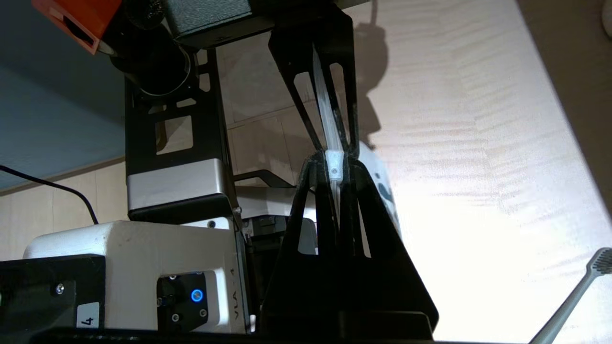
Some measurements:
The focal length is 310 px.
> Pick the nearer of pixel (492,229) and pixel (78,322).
pixel (78,322)
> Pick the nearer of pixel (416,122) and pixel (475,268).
pixel (475,268)
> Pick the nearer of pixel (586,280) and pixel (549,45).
pixel (586,280)
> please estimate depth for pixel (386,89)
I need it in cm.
32.3
